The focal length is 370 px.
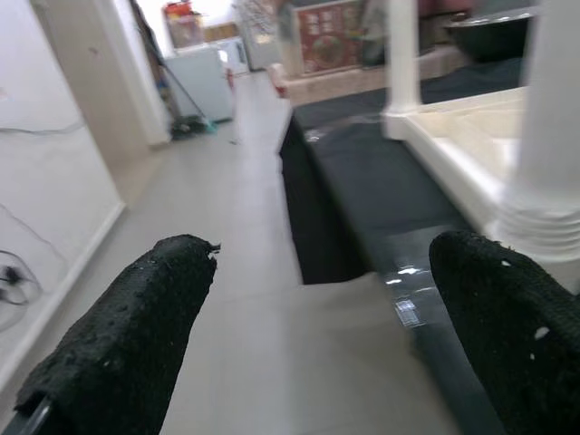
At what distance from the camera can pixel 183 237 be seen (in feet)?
0.303

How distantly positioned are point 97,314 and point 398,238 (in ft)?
0.969

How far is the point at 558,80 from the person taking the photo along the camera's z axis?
192 millimetres

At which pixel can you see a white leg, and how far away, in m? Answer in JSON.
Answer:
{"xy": [553, 136], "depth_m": 0.203}

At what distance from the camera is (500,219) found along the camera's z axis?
237mm

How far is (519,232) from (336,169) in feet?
0.939

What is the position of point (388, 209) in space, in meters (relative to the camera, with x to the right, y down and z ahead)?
(0.097, -0.006, 0.375)

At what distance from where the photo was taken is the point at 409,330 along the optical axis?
24.2cm

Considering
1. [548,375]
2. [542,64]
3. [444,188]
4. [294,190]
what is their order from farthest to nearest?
[294,190] → [444,188] → [542,64] → [548,375]

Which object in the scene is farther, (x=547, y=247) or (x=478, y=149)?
(x=478, y=149)

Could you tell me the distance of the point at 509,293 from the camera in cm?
7.0

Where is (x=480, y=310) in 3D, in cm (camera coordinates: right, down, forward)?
(4.0, 2.0, 7.9)

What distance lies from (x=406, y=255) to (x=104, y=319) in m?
0.275

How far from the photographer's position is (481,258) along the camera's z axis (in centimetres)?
8.0

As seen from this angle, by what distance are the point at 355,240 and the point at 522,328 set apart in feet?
0.968

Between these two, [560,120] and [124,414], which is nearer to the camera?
[124,414]

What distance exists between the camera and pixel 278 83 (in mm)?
1221

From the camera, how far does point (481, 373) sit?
0.081 metres
